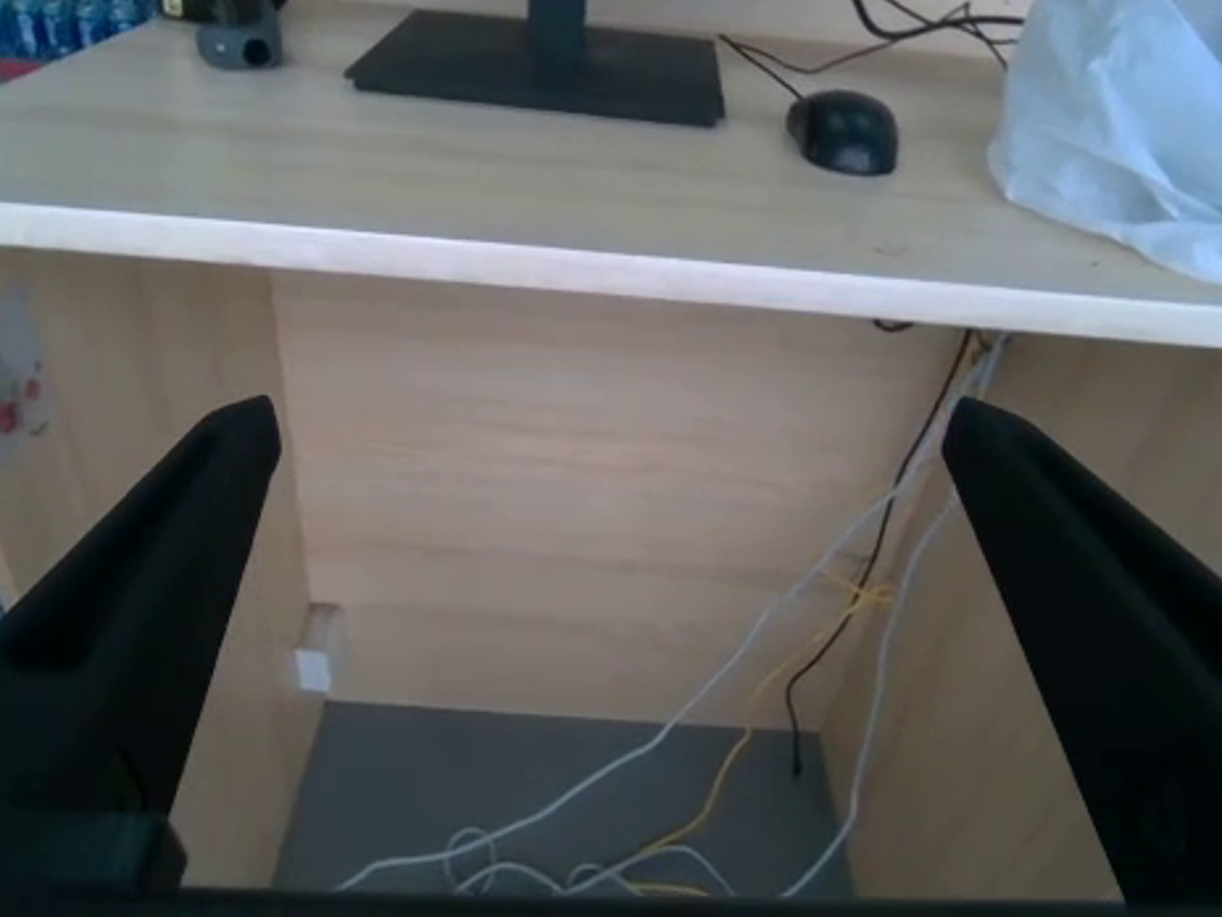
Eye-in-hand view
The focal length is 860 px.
A grasp on the mouse @ (x=838, y=122) requires a jaw opening of about fifty-three millimetres.
